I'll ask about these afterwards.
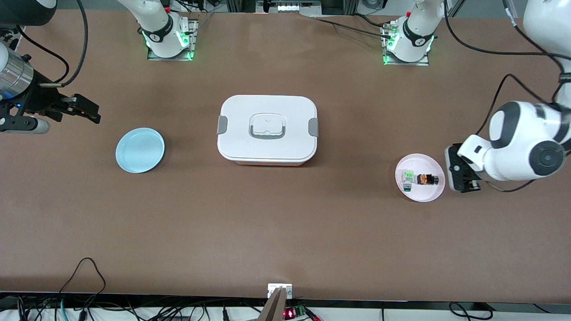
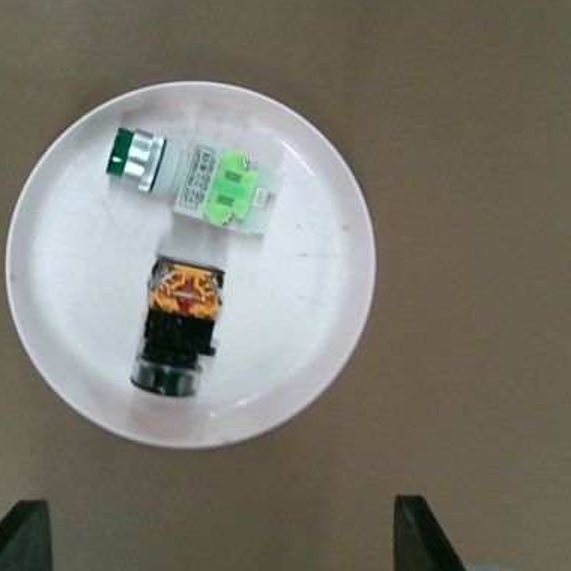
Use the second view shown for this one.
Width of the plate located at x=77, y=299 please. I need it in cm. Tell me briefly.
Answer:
Side to side, the width of the plate located at x=77, y=299 is about 18.9 cm.
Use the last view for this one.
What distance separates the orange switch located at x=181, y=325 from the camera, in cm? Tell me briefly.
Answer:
Measured from the camera, the orange switch located at x=181, y=325 is 28.6 cm away.
